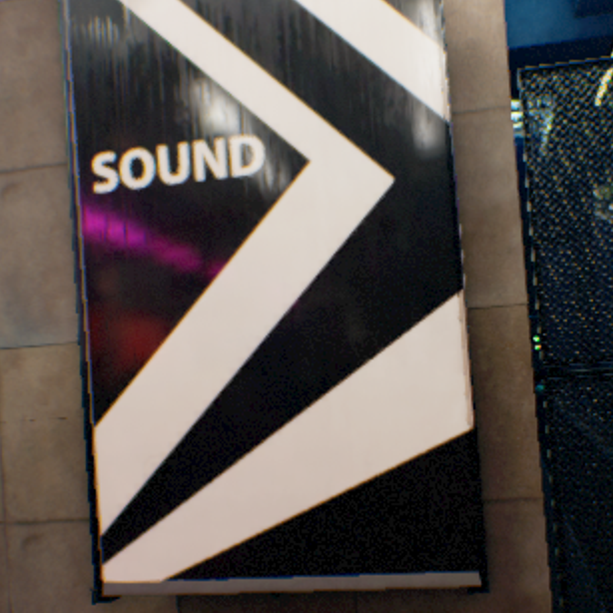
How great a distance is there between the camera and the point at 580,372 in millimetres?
4812

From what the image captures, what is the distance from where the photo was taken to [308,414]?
14.0 feet

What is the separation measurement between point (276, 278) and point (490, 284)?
5.42 ft

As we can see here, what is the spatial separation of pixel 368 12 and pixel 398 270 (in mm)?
1717

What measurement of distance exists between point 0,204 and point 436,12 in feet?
13.3

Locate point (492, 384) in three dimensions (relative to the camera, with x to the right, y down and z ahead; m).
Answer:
(1.44, 0.61, 4.73)

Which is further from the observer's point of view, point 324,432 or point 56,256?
point 56,256

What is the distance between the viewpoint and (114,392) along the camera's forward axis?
4.67m

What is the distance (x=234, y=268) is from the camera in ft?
14.7

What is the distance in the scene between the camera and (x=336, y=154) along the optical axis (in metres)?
4.32

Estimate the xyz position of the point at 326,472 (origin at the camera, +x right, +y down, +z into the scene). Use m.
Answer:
(0.15, 1.10, 4.19)

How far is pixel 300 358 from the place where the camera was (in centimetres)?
429

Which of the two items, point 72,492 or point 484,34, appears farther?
point 72,492

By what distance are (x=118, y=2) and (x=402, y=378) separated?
3287mm

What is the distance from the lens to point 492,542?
4642mm

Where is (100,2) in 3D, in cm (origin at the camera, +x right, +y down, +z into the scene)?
(-138, -210, 490)

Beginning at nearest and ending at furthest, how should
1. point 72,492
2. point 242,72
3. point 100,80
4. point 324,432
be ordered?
point 324,432
point 242,72
point 100,80
point 72,492

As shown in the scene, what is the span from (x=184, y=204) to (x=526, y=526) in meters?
3.41

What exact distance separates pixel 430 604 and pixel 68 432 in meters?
3.33

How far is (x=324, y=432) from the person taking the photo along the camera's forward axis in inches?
166

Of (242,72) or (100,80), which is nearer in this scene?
(242,72)

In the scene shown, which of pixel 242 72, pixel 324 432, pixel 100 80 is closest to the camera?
pixel 324 432

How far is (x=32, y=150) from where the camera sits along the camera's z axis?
19.8 ft
